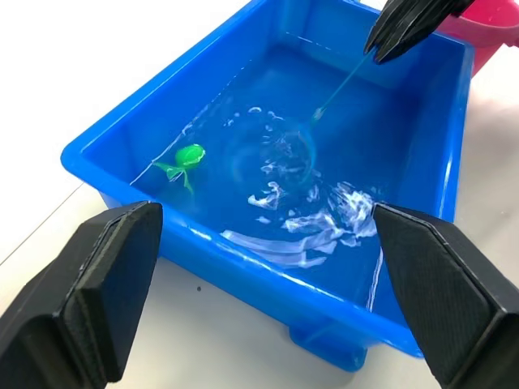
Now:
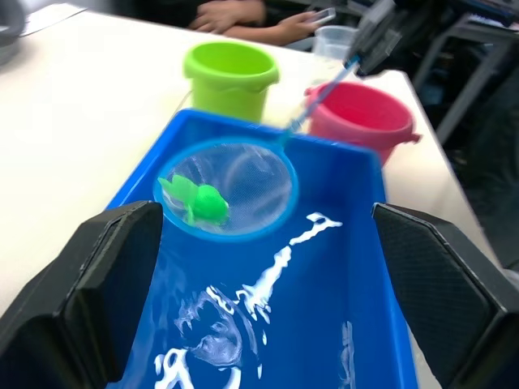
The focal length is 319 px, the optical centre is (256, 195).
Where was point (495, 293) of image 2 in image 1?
on the gripper
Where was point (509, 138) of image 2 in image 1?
out of view
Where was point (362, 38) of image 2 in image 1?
out of view
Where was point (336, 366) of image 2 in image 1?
hidden
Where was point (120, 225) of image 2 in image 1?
on the gripper
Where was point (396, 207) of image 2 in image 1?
on the gripper
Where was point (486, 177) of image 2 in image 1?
out of view
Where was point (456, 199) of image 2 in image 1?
out of view
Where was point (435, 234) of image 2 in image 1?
on the gripper
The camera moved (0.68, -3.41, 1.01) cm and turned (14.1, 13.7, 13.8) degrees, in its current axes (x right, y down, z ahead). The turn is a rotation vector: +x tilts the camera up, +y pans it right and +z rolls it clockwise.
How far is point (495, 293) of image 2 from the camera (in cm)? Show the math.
Match in image 1: it moves with the camera, so can't triangulate
Depth by eye ≈ 5.7 cm
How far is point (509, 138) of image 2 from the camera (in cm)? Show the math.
Match in image 1: out of view, so can't triangulate
Depth by eye ≈ 101.0 cm
